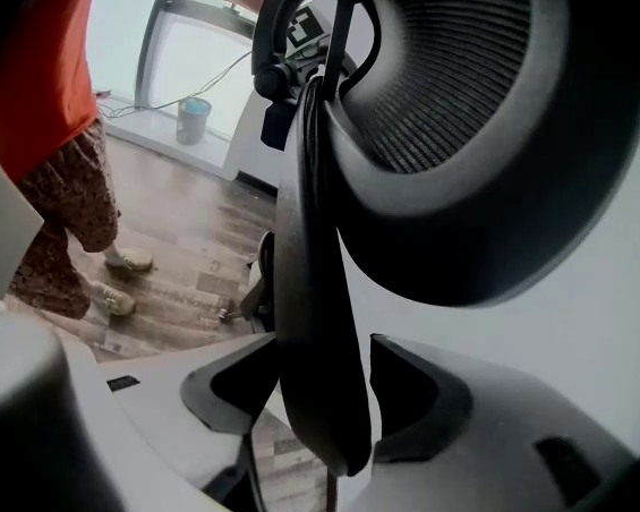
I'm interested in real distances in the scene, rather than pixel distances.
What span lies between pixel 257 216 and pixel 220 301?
0.660 metres

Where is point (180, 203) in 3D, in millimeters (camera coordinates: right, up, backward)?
(-868, 313, -865)

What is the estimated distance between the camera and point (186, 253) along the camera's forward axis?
81.6 cm

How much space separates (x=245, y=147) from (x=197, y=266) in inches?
31.58

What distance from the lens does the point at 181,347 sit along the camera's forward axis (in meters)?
0.641

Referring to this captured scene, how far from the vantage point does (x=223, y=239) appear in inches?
38.93

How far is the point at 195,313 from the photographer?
0.747m

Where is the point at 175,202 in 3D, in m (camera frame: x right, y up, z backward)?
(-0.895, 0.316, -0.842)

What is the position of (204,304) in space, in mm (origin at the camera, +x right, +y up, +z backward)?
(-603, -259, -792)

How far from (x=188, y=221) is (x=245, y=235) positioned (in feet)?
1.211

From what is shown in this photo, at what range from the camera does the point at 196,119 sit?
0.779 m

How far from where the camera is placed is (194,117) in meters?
0.760

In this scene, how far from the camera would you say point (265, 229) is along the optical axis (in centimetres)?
123.0

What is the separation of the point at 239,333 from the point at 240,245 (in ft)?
1.762

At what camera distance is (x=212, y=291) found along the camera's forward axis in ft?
2.768

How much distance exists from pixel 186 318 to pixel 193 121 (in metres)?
1.203

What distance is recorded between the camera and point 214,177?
1.077 m

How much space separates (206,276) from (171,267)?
0.195 meters
